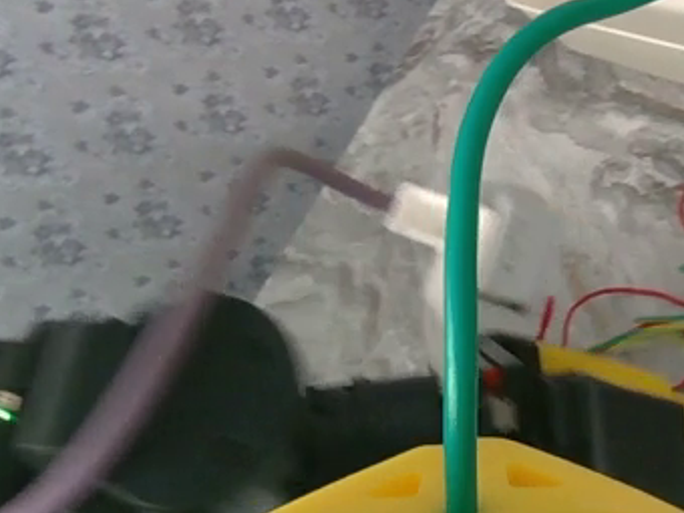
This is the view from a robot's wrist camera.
Distance of the spot at (133, 123) from the lens? Use m.
About 0.721 metres.
For this image, determine the depth of the spot at (528, 507). Use m.
About 0.074 metres.
Which has the larger distance to the camera, the spot at (389, 365) or the spot at (149, 99)?
The spot at (149, 99).
Tell me the distance between the camera and the spot at (316, 276). Use m.
About 0.694 metres.
Need depth of the spot at (419, 41) from the camera. Use m.
About 0.725 metres.
Where along the depth axis is the spot at (298, 13), counting from the camera? Use m.
About 0.749 metres.
